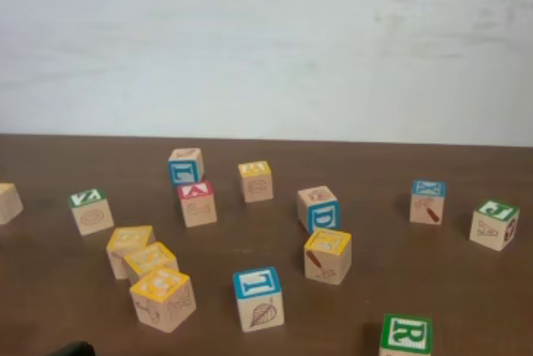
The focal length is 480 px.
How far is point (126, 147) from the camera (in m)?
0.63
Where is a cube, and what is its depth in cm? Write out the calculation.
Pixel: (256, 286)
Edges: (253, 269), (265, 327)
Apparent span = √((265 − 253)² + (327 − 269)²) = 59 px
Physical span ≈ 4.1 cm
Depth = focal length × physical span / apparent span = 480 × 4.1 / 59 = 33.4 cm
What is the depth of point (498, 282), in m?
0.39
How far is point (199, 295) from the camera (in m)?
0.37
